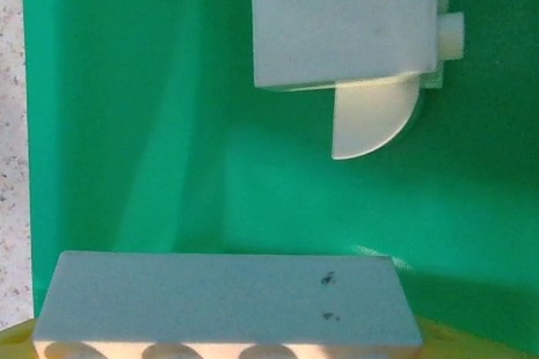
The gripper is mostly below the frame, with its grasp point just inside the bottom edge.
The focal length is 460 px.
To center the white brick @ 221,338 on the gripper's axis, what sideways and vertical motion is required? Answer in a sentence.
=> That's 2 millimeters to the left and 15 millimeters up.
From this vantage point, how far off is the white brick @ 221,338? Answer in a sentence.
=> It's roughly 74 millimeters from the lens.
